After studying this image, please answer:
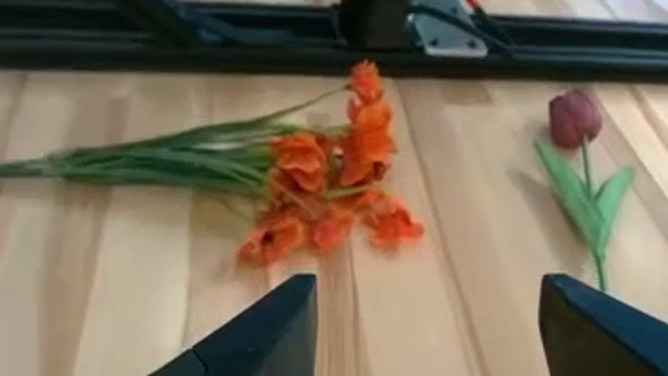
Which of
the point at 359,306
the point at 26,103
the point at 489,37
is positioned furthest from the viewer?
the point at 489,37

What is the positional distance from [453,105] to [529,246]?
0.453 ft

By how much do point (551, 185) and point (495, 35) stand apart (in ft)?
0.497

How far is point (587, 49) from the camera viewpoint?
48.4cm

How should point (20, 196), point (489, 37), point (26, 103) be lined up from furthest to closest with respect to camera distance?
1. point (489, 37)
2. point (26, 103)
3. point (20, 196)

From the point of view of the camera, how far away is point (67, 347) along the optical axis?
0.897 feet

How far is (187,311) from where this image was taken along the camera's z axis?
290 millimetres

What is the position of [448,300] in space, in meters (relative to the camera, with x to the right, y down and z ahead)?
(0.060, 0.059, 0.305)

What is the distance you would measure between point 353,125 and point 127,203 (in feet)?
0.440

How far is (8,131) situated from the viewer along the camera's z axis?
377mm

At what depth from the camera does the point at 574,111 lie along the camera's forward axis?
391mm

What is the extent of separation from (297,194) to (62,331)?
0.442ft

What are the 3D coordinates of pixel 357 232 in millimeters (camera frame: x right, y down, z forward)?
(14, 25, 336)

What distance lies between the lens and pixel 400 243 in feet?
1.087

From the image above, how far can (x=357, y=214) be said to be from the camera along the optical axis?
344 mm

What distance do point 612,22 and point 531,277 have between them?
31.6 cm

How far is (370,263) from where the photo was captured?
32.0cm

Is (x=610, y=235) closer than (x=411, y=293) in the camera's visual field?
No

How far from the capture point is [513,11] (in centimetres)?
55.4

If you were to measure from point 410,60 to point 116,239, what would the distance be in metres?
0.247

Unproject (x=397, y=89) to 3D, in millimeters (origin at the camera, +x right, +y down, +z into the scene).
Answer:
(49, -74, 443)

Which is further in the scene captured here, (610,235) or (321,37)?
(321,37)

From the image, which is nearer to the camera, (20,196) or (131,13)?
(20,196)
